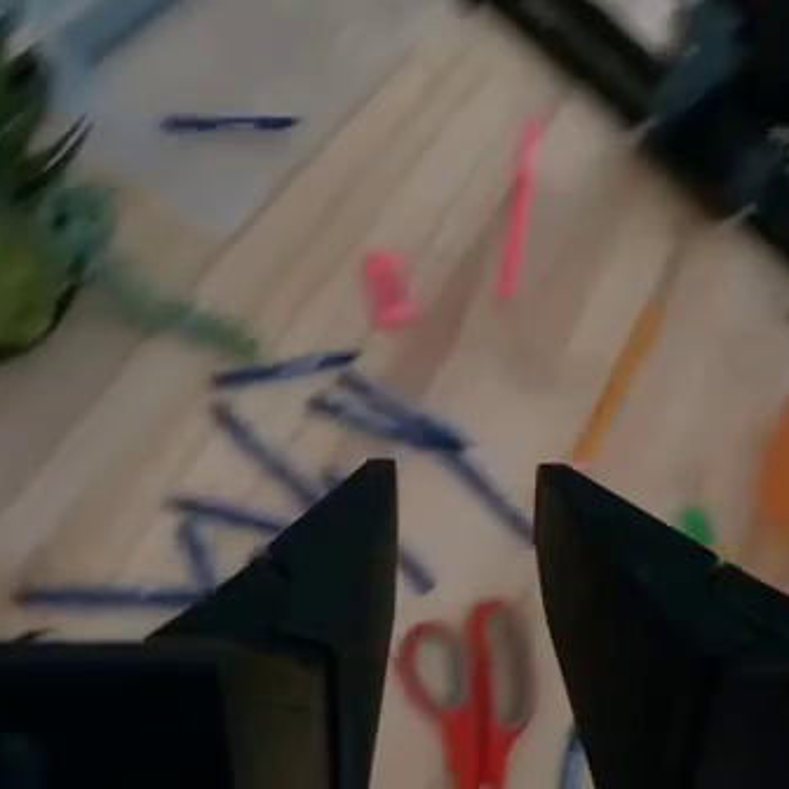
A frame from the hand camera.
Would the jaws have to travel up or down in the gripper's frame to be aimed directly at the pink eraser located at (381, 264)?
It's down in the gripper's frame.
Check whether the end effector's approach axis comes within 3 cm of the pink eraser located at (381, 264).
No
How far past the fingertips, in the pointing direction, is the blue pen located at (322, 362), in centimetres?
Around 32.0 cm forward.
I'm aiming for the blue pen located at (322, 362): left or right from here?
I'm going with left.
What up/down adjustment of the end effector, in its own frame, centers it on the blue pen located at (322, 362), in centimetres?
It's 8.9 cm down.
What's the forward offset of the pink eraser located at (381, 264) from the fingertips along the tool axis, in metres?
0.377 m ahead.
